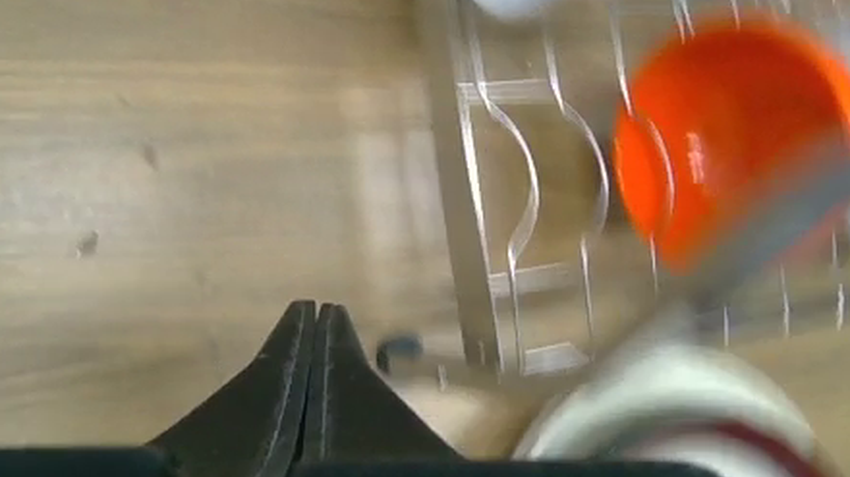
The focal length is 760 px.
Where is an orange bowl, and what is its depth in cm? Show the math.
Position in the image: (735, 99)
Edges: (620, 190), (835, 52)
Size in pixels = √((835 - 620)² + (190 - 52)²) = 255 px
Physical size ≈ 11.0 cm
Distance = focal length × physical size / size in pixels = 760 × 11.0 / 255 = 32.8 cm
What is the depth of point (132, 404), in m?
0.318
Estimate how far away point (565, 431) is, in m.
0.352
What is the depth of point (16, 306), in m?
0.307
